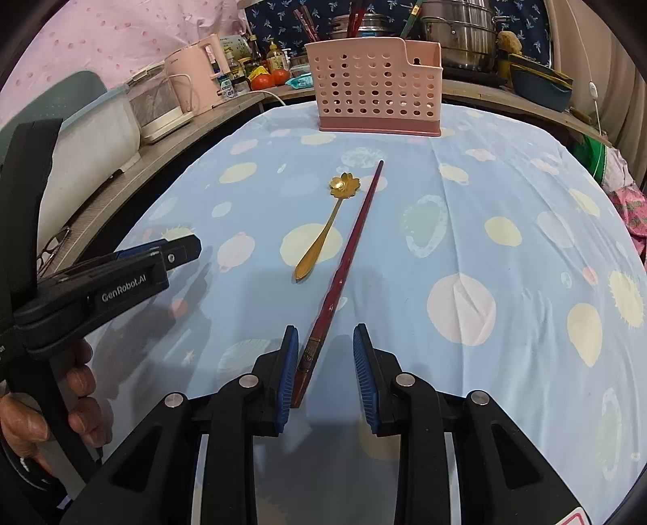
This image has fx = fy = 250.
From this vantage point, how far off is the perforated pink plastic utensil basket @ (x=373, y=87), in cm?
roughly 26.3 centimeters

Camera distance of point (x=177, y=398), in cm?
roughly 6.3 centimeters

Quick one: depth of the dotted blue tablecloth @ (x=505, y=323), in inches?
roughly 4.7 inches

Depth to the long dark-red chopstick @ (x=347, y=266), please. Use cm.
roughly 16.6 centimeters

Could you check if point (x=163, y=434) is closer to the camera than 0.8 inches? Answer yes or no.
no

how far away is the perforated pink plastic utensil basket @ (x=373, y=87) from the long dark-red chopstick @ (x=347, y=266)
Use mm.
roughly 266 millimeters

